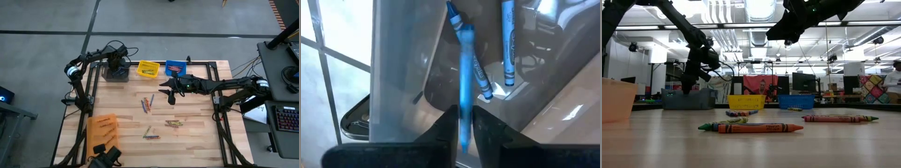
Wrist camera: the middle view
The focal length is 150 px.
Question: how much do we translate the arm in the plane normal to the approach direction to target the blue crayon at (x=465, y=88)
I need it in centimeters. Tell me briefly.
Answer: Approximately 0.1 centimetres left and 1.9 centimetres up.

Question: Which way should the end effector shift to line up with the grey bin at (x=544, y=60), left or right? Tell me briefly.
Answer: Hmm, right.

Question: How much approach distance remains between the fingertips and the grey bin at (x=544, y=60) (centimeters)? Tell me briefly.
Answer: I'd say 3.1 centimetres.

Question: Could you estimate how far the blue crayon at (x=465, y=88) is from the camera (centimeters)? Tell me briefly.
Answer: Close to 9.9 centimetres.

